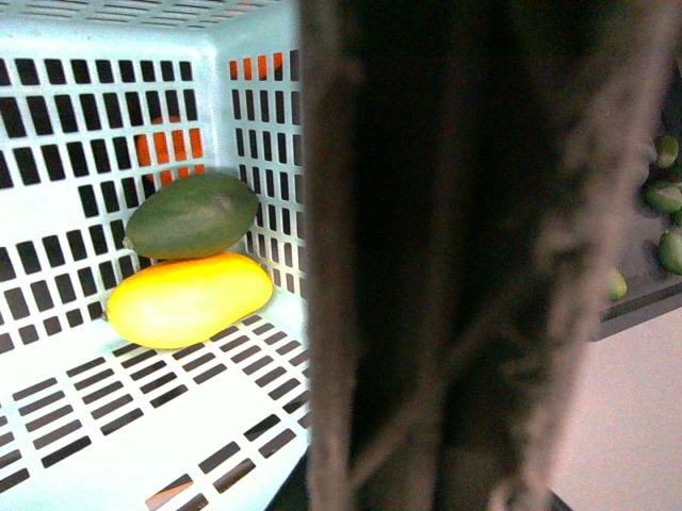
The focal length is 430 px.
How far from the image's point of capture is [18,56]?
22.8cm

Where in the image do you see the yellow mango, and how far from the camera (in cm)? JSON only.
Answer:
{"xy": [187, 300], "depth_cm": 27.8}

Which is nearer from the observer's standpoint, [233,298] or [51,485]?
[51,485]

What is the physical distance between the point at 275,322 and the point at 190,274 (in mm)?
75

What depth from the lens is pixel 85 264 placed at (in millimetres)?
283

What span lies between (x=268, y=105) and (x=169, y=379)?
18.9 cm

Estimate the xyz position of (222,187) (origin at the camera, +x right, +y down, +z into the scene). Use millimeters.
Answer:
(-79, -49, 283)

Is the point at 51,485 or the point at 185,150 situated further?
the point at 185,150

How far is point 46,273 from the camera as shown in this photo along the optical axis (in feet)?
0.880

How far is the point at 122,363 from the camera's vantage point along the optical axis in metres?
0.290

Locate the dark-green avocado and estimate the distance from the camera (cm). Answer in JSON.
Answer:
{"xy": [191, 216], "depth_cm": 26.9}

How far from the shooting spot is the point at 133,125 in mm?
273

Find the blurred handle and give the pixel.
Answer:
(469, 266)

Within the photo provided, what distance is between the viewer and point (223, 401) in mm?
259

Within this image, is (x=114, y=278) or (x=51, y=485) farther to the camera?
(x=114, y=278)

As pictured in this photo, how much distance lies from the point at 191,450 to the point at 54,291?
0.457 ft

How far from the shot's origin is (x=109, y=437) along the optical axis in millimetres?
239

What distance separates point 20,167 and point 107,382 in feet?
0.460

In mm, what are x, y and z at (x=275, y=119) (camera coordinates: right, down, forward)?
(-42, -90, 270)

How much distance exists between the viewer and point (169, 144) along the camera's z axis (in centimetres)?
29.3
